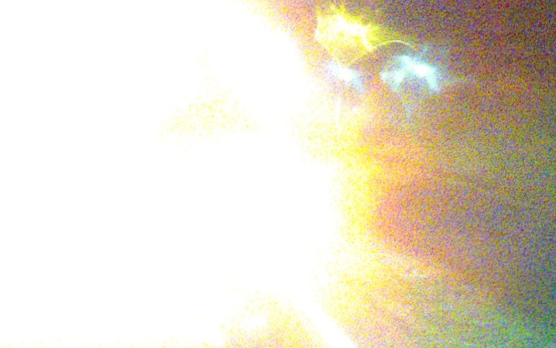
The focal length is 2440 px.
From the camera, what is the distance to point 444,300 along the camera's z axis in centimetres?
1587

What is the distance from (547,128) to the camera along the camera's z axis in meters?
45.1

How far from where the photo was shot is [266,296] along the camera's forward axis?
11.1m

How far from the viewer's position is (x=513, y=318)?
48.8 ft
